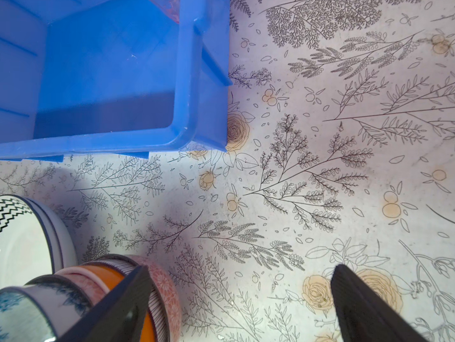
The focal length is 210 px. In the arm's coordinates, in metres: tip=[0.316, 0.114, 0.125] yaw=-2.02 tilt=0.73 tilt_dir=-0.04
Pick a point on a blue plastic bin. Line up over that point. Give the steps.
Blue plastic bin: pixel (71, 71)
Spot straight below the gripper: (279, 237)
Offset right in the picture: about -0.306 m
Offset up in the picture: about 0.214 m
Picture right, in the arm's axes = (cos(yaw), sin(yaw)) = (cos(-2.02), sin(-2.02)) = (-0.434, -0.901)
Picture up, in the arm's axes = (-sin(yaw), cos(yaw)) = (0.901, -0.434)
Move = offset right * picture right + offset up * picture up = -0.306 * (-0.434, -0.901) + 0.214 * (0.901, -0.434) = (0.326, 0.183) m
New position = tip + move = (0.316, 0.114) + (0.326, 0.183) = (0.642, 0.297) m
Length of the move = sqrt(0.326^2 + 0.183^2) = 0.374 m
Already lined up (within 0.02 m)? 0.374 >= 0.02, so no
